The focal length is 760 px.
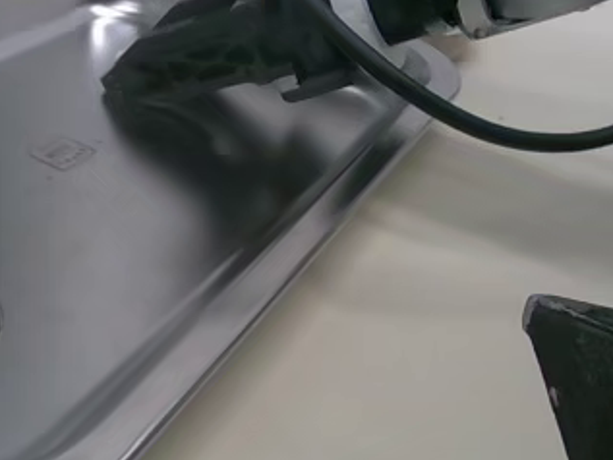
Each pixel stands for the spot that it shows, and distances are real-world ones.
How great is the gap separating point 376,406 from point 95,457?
0.237ft

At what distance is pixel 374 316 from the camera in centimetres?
21.1

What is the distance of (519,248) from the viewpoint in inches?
9.92

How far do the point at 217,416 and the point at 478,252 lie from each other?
0.111 metres

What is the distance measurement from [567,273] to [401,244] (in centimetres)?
5.2

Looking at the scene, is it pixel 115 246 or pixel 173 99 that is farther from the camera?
pixel 173 99

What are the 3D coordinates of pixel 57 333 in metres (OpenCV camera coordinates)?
(-0.062, 0.026, 0.185)

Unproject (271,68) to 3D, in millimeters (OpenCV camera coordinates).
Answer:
(-12, -56, 268)

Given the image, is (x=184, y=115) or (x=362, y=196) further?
(x=184, y=115)

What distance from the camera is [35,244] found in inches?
8.42

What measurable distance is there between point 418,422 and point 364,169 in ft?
0.289

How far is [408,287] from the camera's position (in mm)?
225

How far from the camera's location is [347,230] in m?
0.243

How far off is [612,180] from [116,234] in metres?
0.187

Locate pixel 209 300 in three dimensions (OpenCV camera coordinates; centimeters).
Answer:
(-2.7, 1.9, 20.8)

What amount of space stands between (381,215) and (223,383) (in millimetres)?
95

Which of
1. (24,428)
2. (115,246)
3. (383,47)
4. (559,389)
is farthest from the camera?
(383,47)

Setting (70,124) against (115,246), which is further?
(70,124)

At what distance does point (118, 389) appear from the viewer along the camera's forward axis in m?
0.170

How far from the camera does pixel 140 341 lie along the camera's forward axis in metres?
0.190

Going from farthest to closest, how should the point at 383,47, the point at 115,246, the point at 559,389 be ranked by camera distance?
the point at 383,47 > the point at 115,246 > the point at 559,389

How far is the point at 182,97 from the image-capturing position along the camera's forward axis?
0.962 feet

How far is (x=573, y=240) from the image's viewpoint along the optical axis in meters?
0.261
